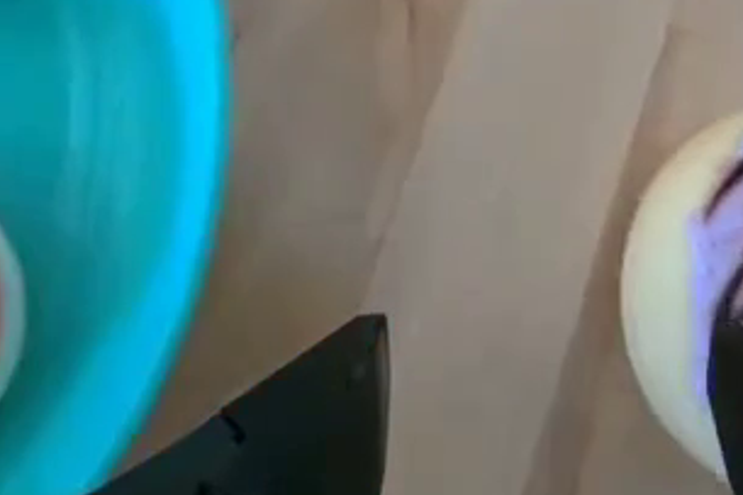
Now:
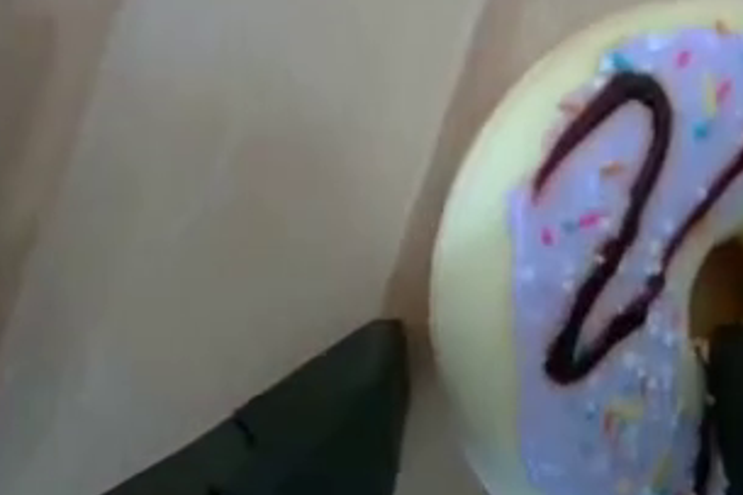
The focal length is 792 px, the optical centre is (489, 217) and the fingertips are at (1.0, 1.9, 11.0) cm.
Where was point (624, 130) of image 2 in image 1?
out of view
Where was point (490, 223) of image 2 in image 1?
[677, 234]
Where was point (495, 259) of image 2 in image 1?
[680, 257]
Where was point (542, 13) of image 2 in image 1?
[683, 110]
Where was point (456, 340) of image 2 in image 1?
[650, 311]
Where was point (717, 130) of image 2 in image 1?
out of view
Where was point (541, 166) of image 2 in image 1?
[710, 201]
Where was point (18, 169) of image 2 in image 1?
[373, 201]
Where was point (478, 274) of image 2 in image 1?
[668, 267]
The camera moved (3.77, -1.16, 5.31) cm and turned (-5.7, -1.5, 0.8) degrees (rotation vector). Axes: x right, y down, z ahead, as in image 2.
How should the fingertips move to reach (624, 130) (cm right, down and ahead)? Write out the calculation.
In image 1: out of view, so can't triangulate
Depth by eye ≈ 9.0 cm
Right of the camera = (x - centre x) * depth / focal length = (624 - 489) * 9.0 / 792 = 1.5 cm
Down from the camera = (y - centre y) * depth / focal length = (130 - 217) * 9.0 / 792 = -1.0 cm
Offset = (right, down, depth) - fingertips = (1.5, -1.0, 9.0) - (1.0, 1.9, 11.0) = (0.5, -2.9, -2.0) cm
Would closing now pinch that exact spot? no
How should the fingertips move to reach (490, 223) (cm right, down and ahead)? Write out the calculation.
In image 1: (677, 234)
Lens distortion: small
Corrected for the turn = (677, 234) rotated by (5.7, 1.5, -0.8) degrees = (699, 152)
Disparity in x = 699 - 490 = 209 px
Pixels from centre = 699 - 489 = 210 px
Depth = (focal length * move right - pixels from centre * move ahead) / disparity = (792 * 3.77 - 210 * 5.31) / 209 = (2985.84 - 1115.1) / 209 = 1870.74 / 209 = 9.0 cm
Right of the camera = (x - centre x) * depth / focal length = (490 - 489) * 9.0 / 792 = 0.0 cm
Down from the camera = (y - centre y) * depth / focal length = (223 - 217) * 9.0 / 792 = 0.1 cm
Offset = (right, down, depth) - fingertips = (0.0, 0.1, 9.0) - (1.0, 1.9, 11.0) = (-1.0, -1.8, -2.0) cm
Would closing now pinch that exact spot? no
